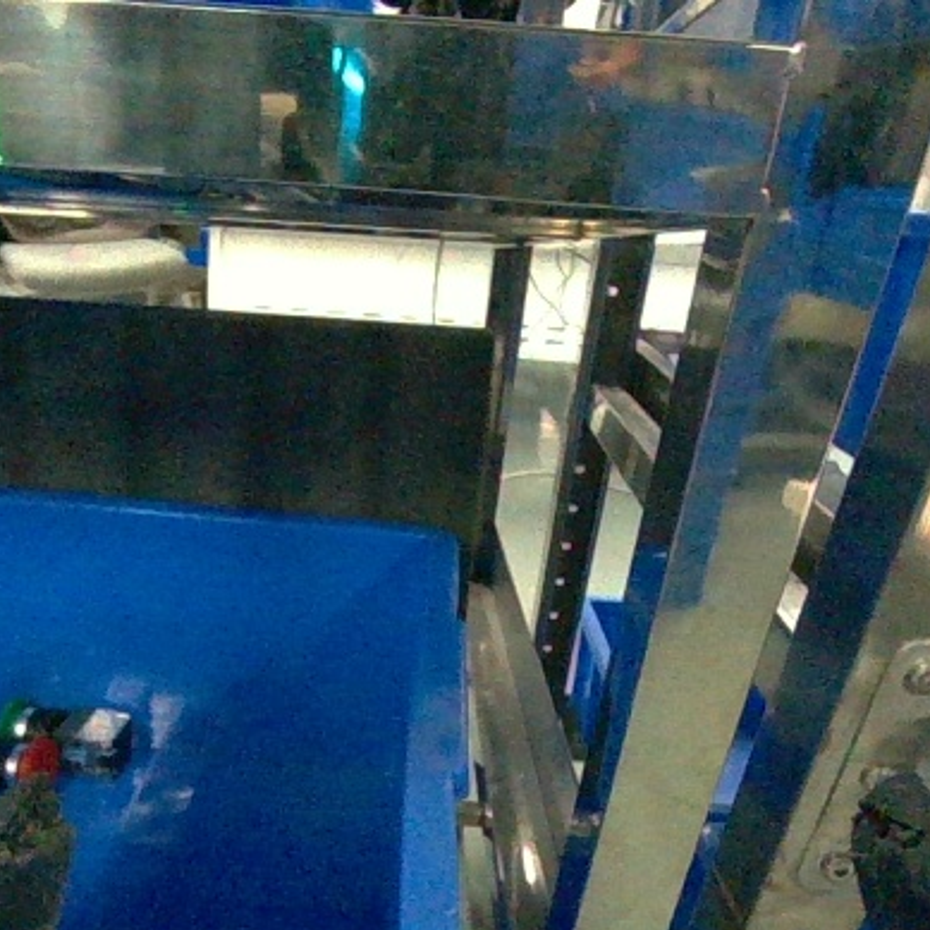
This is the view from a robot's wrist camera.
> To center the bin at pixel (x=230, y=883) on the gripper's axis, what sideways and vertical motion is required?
9.1 cm to the left, 32.0 cm down
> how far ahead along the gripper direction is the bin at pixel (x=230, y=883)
approximately 28.9 cm
